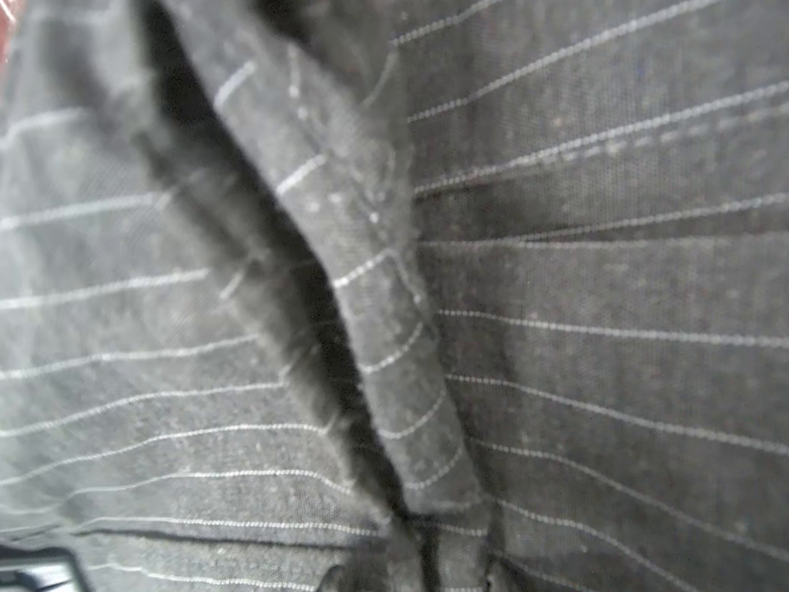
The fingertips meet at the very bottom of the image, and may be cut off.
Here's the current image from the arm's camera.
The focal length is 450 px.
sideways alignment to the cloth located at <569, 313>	right 1.1 inches
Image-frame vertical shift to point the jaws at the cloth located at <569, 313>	up
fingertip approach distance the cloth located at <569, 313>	0.3 inches
